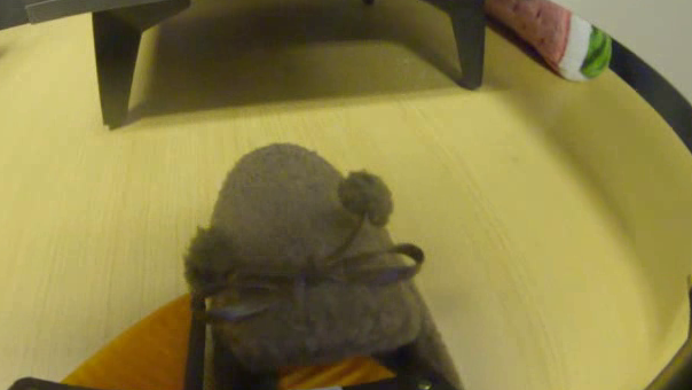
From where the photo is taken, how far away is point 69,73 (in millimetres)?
303

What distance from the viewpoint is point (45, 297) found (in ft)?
0.512

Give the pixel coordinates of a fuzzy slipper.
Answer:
(300,251)

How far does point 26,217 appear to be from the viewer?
0.185 meters

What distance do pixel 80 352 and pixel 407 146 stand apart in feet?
0.912

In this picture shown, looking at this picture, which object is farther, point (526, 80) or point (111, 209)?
point (526, 80)

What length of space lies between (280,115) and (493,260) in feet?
0.696

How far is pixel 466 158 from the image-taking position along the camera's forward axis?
30.3cm

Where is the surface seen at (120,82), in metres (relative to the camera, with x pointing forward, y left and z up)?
(0.252, 0.180, 0.105)

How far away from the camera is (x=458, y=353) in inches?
7.66

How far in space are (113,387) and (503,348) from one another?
8.21 inches

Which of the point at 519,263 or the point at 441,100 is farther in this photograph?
the point at 441,100

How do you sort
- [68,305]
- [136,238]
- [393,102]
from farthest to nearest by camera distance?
[393,102], [136,238], [68,305]

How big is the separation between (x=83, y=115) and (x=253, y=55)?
0.194 m

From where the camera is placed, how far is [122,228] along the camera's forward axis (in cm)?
20.2

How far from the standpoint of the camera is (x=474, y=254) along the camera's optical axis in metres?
0.242

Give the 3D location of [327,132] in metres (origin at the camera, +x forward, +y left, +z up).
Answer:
(0.298, 0.014, 0.057)

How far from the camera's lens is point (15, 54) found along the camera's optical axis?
0.319m
